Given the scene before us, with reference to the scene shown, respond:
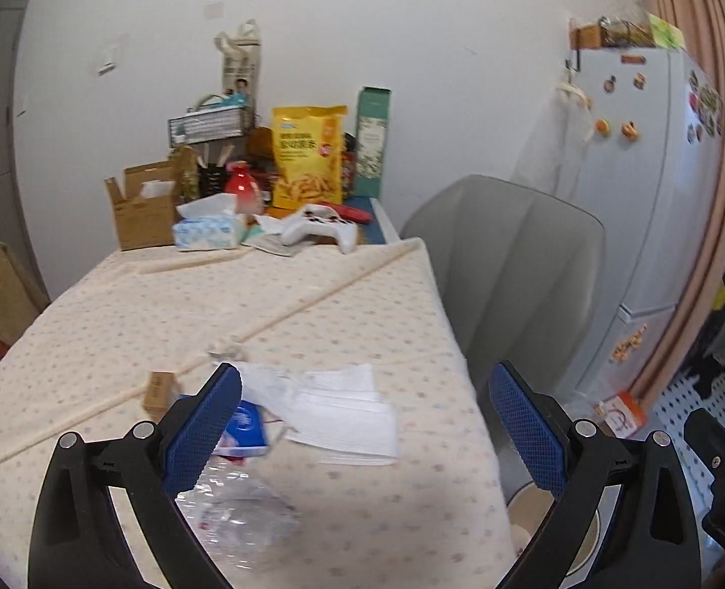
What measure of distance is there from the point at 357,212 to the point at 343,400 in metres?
0.549

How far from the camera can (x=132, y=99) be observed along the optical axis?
0.736 metres

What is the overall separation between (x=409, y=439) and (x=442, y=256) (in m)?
0.502

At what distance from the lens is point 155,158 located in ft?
2.852

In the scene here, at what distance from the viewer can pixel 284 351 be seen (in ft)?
1.173

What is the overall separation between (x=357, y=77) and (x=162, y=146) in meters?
0.722

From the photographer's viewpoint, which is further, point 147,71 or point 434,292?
point 147,71

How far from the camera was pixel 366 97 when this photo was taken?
80.1 cm

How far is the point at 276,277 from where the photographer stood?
0.457m

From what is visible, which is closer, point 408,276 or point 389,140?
point 408,276

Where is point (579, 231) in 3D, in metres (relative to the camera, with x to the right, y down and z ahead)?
(0.395, -0.109, 0.459)

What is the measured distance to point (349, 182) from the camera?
0.900 meters

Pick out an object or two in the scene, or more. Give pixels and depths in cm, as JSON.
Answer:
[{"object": "blue packet", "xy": [245, 427], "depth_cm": 23.6}, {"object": "table", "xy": [313, 308], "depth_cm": 43.4}, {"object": "small brown box", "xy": [160, 389], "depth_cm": 24.6}]

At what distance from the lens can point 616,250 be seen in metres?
0.759

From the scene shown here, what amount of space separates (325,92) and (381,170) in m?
0.323

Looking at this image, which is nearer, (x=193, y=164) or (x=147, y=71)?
(x=193, y=164)

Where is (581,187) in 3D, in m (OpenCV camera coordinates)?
(0.798, -0.376, 0.878)

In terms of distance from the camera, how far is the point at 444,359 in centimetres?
36.0
